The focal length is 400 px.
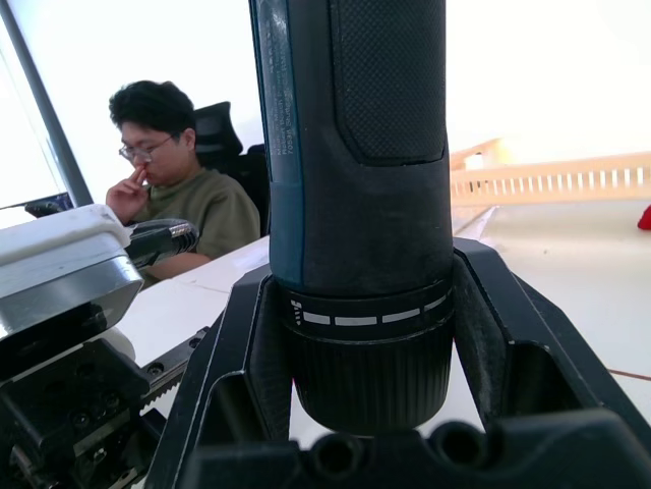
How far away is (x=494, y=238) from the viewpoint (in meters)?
0.449

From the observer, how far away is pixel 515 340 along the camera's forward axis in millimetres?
60

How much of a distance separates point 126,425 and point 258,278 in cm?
9.7

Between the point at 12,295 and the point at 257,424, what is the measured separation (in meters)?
0.072

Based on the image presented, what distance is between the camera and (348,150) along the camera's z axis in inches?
2.66

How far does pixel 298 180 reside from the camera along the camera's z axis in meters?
0.071

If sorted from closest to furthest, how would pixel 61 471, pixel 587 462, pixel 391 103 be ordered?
pixel 587 462, pixel 391 103, pixel 61 471

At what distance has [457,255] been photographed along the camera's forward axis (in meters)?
0.081

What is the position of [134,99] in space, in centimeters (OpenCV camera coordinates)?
(-44.4, -33.4, 91.3)

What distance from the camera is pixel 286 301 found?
8.0cm

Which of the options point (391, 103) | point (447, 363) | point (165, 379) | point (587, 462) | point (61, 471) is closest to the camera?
point (587, 462)

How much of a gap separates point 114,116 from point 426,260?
1046mm

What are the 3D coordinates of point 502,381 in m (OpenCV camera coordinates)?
(0.028, 0.022, 0.063)

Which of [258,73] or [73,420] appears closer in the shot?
[258,73]

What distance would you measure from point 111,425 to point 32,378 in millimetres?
30

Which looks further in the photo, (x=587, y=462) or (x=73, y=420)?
(x=73, y=420)

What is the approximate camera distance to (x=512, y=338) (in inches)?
2.38

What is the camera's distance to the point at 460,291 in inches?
3.11

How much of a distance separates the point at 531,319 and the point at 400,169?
0.032 m

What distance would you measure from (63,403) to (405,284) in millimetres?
122

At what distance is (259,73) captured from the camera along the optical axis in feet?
0.239

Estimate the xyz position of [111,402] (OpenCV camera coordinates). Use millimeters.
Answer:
(-74, 54, 135)

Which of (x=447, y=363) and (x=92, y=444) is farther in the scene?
(x=92, y=444)
